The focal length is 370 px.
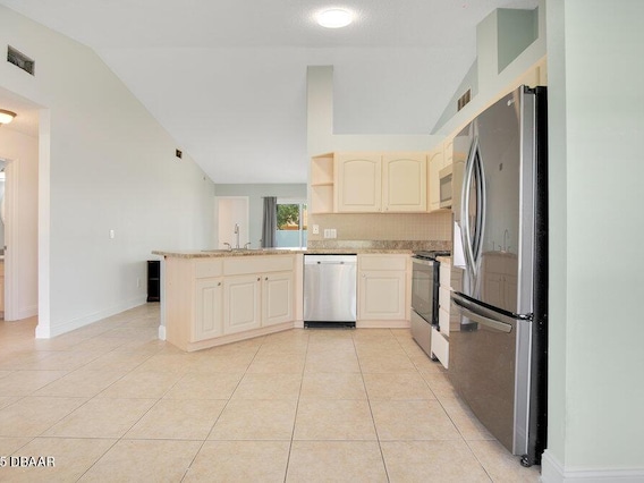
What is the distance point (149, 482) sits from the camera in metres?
1.46

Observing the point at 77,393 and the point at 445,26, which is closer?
the point at 77,393

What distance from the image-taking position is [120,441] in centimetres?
176

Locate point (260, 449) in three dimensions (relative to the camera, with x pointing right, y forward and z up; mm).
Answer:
(-283, 1697, -957)

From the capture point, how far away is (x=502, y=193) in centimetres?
165

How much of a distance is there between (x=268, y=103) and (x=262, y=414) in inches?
182

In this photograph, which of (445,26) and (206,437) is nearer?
(206,437)

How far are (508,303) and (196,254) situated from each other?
7.88ft

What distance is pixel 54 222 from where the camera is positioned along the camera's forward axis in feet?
12.2

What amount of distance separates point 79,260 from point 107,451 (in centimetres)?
307

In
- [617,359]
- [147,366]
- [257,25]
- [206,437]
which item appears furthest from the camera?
[257,25]

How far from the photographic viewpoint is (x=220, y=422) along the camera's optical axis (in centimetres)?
195

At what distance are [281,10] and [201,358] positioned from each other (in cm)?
307

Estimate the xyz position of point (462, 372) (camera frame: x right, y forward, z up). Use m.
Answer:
(0.81, 2.11, -0.75)

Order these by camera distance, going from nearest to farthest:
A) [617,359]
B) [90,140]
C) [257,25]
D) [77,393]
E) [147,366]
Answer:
[617,359], [77,393], [147,366], [257,25], [90,140]

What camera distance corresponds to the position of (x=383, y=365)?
2844 millimetres

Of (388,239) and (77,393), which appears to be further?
(388,239)

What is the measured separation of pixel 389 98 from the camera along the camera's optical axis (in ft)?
17.6

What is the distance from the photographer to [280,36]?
12.4 ft

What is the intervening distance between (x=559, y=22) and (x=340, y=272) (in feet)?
9.46

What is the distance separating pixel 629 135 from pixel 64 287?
4.65 m

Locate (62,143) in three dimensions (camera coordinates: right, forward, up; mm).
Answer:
(-2674, 3839, 1013)

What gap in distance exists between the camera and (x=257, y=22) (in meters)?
3.45
